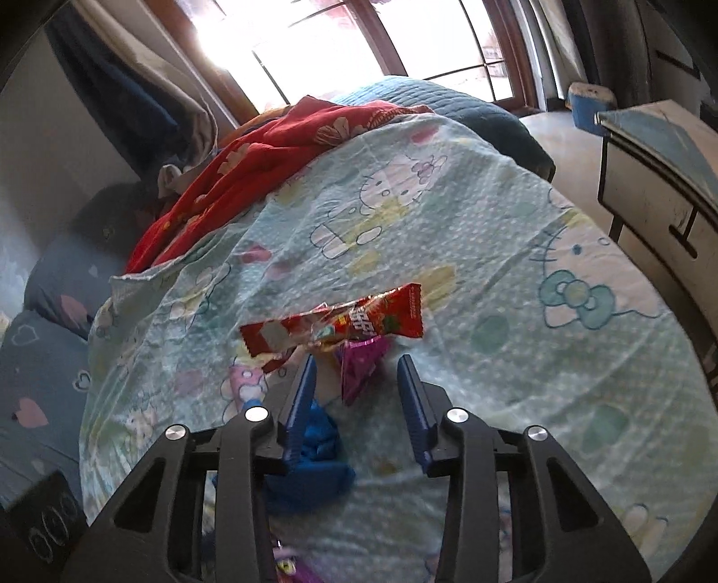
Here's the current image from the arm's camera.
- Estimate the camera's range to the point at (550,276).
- Roughly 12.5 centimeters.
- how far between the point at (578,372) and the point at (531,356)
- Roughly 2.7 centimeters.
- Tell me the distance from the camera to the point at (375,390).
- Roughly 13.5 centimeters.
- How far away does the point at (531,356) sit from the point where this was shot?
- Roughly 11.1 centimeters.
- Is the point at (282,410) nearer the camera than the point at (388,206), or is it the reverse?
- The point at (282,410).
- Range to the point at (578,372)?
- Roughly 9.4 centimeters.
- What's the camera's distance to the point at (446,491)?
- Roughly 9.3 centimeters.
